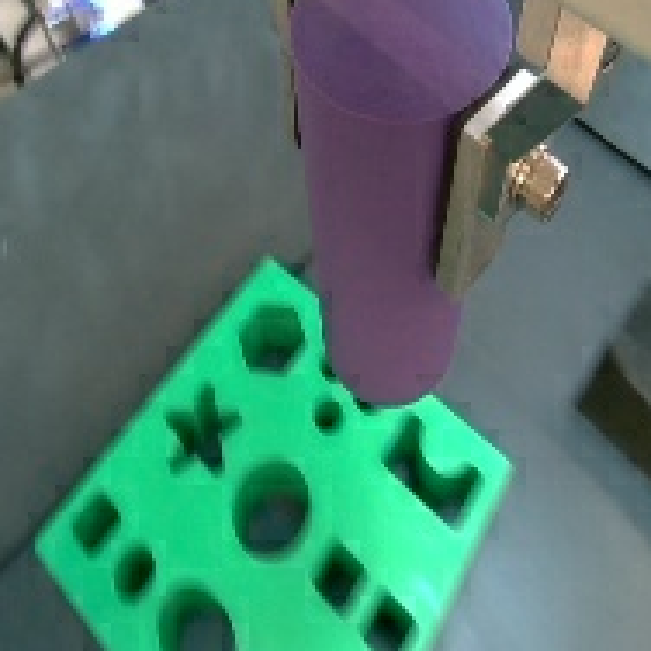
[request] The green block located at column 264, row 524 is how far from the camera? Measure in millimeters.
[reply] Approximately 401 millimeters.
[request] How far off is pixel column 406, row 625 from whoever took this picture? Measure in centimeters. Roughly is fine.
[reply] Looks like 34 centimeters.
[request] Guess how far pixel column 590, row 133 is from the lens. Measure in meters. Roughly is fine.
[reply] Looks like 0.58 meters.
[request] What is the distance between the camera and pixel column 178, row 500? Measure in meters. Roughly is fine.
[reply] I'd say 0.37 meters.
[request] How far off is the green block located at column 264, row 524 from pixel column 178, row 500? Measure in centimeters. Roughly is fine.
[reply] The distance is about 7 centimeters.
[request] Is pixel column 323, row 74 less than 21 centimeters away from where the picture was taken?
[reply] yes
